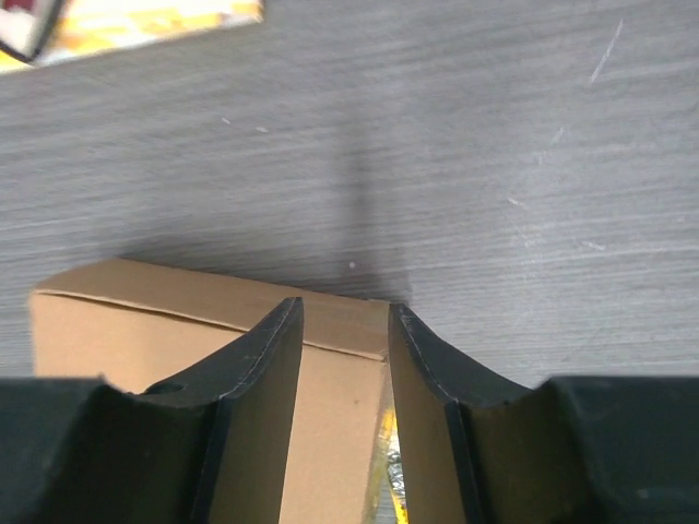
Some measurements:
### Depth-wise, the spot at (642, 121) or the spot at (54, 142): which comes first?
spot at (642, 121)

### Let me know whether the spot at (423, 305) is farther from the camera than 10 centimeters. Return a boolean.
True

### I want to know how far the spot at (78, 344) is from the camera. In centimetres, please. Roughly is fine. Number only.
21

### How far away does the spot at (334, 111) sit from the point where this was shot? In centimetres, please. Roughly is fine. Number only.
23

### What is the depth value of the spot at (304, 169)? In centimetres, please. Roughly is fine. Number only.
24

